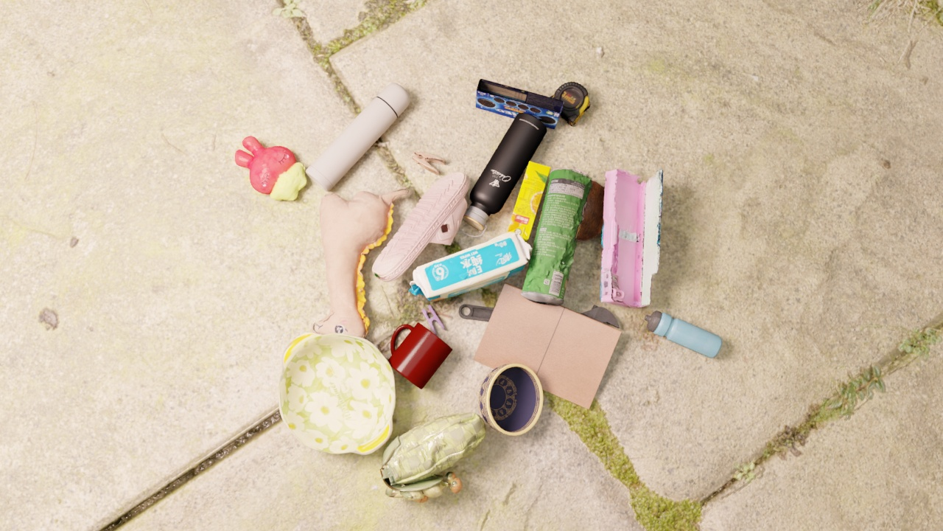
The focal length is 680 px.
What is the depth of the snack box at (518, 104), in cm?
118.0
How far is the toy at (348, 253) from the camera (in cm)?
113.6
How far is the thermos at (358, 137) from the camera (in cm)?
117.9
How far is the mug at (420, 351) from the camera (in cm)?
111.3
